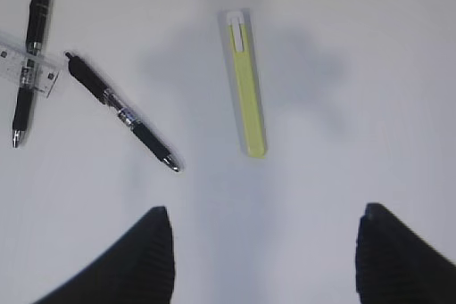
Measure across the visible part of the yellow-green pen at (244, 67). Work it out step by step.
Real size: about 12.8 cm
Endpoints: (236, 10), (257, 157)
Size in pixels = sqrt((257 - 236)^2 + (157 - 10)^2) = 148 px
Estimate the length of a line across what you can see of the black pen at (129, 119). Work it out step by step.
Real size: about 14.1 cm
Endpoints: (69, 59), (180, 170)
Size in pixels = sqrt((180 - 69)^2 + (170 - 59)^2) = 157 px
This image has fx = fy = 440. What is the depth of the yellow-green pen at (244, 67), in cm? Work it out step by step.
Depth = focal length * real size / size in pixels = 440 * 12.8 / 148 = 38.1 cm
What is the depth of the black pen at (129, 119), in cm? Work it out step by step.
Depth = focal length * real size / size in pixels = 440 * 14.1 / 157 = 39.5 cm
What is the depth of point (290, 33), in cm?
38.3
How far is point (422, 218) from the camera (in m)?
0.36
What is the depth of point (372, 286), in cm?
10.5
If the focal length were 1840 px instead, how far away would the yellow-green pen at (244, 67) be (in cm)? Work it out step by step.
Depth = focal length * real size / size in pixels = 1840 * 12.8 / 148 = 159.1 cm
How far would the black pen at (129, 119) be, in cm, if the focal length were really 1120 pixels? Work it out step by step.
Depth = focal length * real size / size in pixels = 1120 * 14.1 / 157 = 100.6 cm
